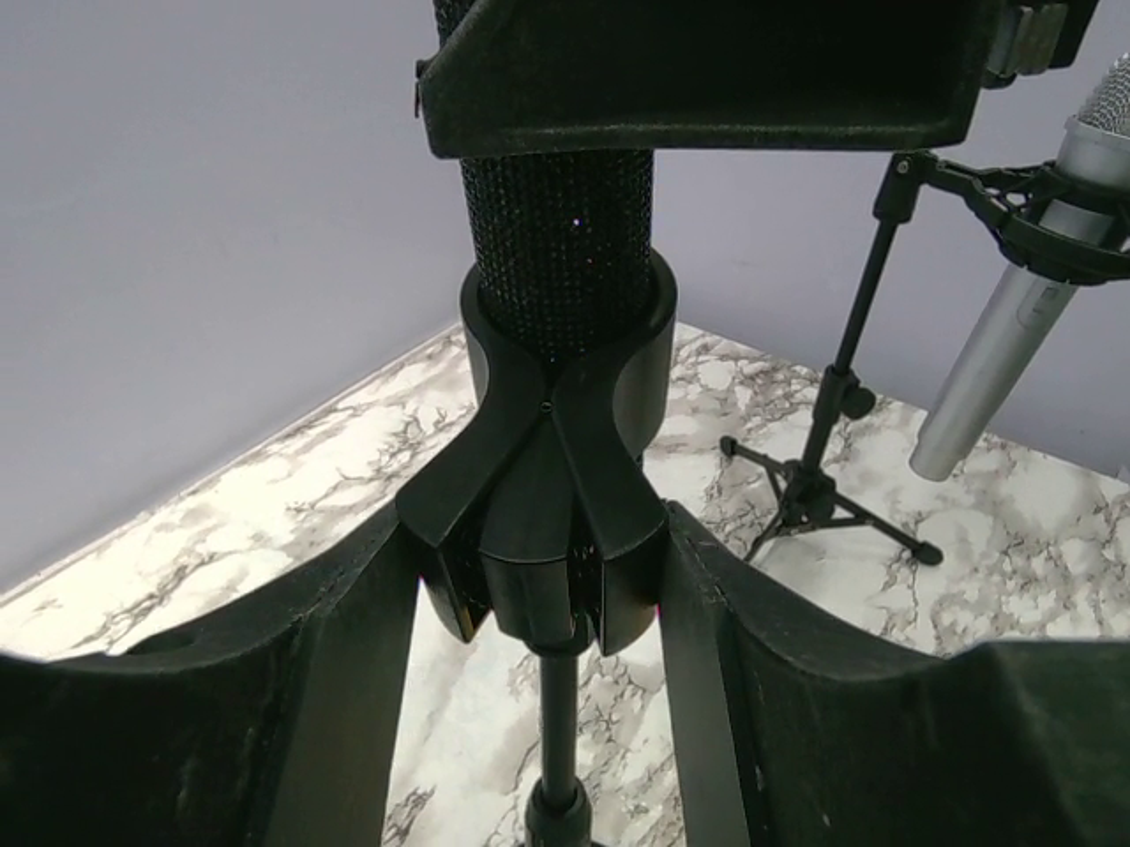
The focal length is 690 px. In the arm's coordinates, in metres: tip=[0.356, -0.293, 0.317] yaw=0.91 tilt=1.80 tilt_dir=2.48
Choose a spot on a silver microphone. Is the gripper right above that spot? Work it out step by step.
Silver microphone: pixel (1016, 334)
Where the gripper would land: (540, 519)
Error right in the picture: about 0.240 m
Error up in the picture: about 0.209 m
Picture right, in the arm's axes = (cos(yaw), sin(yaw)) = (cos(0.91), sin(0.91)) = (0.614, 0.790)
Picture up, in the arm's axes = (-sin(yaw), cos(yaw)) = (-0.790, 0.614)
Move = error right * picture right + error up * picture up = 0.240 * (0.614, 0.790) + 0.209 * (-0.790, 0.614) = (-0.018, 0.318) m
New position = tip + move = (0.356, -0.293) + (-0.018, 0.318) = (0.338, 0.025) m
Length of the move = sqrt((-0.018)^2 + 0.318^2) = 0.319 m
Lined up (within 0.02 m)? 0.319 >= 0.02, so no
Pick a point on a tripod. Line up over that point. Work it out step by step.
Tripod: pixel (823, 477)
Where the gripper would land: (540, 519)
Error right in the picture: about 0.191 m
Error up in the picture: about 0.270 m
Picture right, in the arm's axes = (cos(yaw), sin(yaw)) = (cos(0.91), sin(0.91)) = (0.614, 0.790)
Picture up, in the arm's axes = (-sin(yaw), cos(yaw)) = (-0.790, 0.614)
Move = error right * picture right + error up * picture up = 0.191 * (0.614, 0.790) + 0.270 * (-0.790, 0.614) = (-0.096, 0.317) m
New position = tip + move = (0.356, -0.293) + (-0.096, 0.317) = (0.260, 0.024) m
Length of the move = sqrt((-0.096)^2 + 0.317^2) = 0.331 m
Lined up before the move (within 0.02 m)? 0.331 >= 0.02, so no
